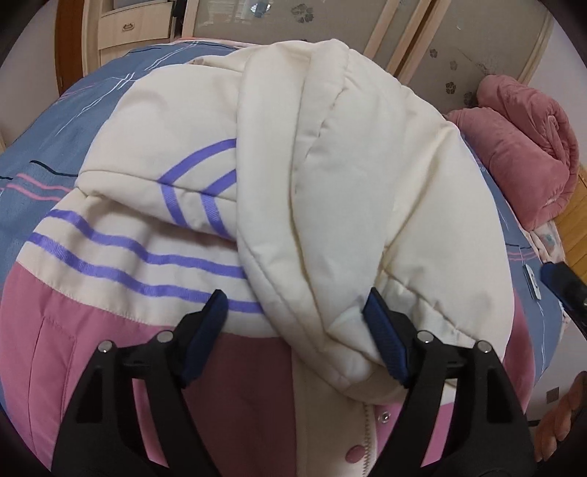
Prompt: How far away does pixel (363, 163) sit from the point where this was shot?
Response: Approx. 10.3cm.

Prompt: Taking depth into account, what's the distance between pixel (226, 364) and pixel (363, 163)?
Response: Approx. 12.4cm.

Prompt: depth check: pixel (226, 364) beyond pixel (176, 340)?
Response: Yep.

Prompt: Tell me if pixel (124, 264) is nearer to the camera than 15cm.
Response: Yep.

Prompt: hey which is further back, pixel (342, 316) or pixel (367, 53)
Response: Pixel (367, 53).

